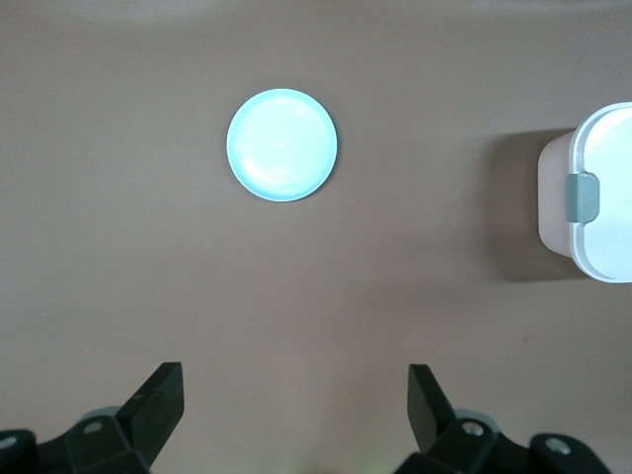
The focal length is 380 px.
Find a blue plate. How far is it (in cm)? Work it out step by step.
Location: (281, 143)
Opposite edges: (282, 89), (282, 200)
Apparent size = 200 - 89 = 111 px
Real size: about 18.4 cm
Depth = focal length * real size / apparent size = 380 * 18.4 / 111 = 63.0 cm
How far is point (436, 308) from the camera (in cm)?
68.0
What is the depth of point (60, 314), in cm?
70.3
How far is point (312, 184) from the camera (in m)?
0.65
